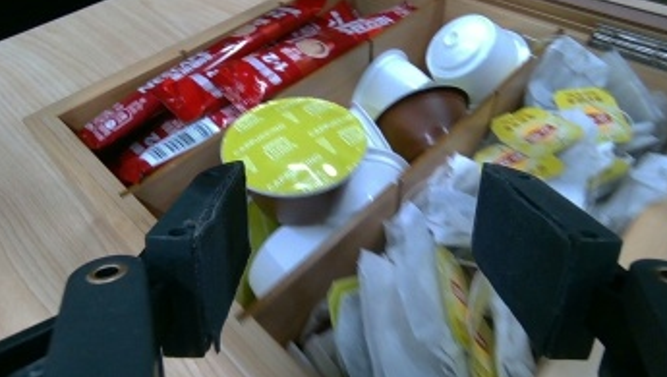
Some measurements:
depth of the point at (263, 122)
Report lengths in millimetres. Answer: around 159 millimeters
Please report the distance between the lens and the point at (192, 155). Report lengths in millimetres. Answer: around 166 millimeters
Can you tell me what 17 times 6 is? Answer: 17 times 6 is 102.
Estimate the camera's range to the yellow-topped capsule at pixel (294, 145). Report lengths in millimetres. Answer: around 150 millimeters
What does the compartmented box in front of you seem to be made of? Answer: The box seems to be made of wood.
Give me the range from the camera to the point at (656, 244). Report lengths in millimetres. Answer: around 129 millimeters
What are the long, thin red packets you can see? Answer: They look like single-serve sachets of instant coffee.
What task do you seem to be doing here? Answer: Picking up a drink capsule.
